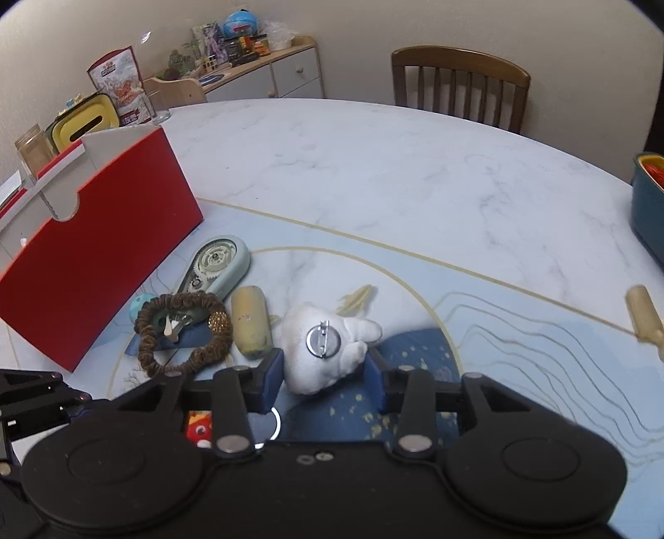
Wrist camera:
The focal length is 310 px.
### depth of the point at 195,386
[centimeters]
Somewhere near 8.9 cm.

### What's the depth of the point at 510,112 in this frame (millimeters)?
About 751 mm from the camera.

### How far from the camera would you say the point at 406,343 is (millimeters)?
The depth is 184 mm.

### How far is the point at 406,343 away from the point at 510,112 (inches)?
Roughly 38.6 in in a straight line.

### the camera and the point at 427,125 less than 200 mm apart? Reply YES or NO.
NO.

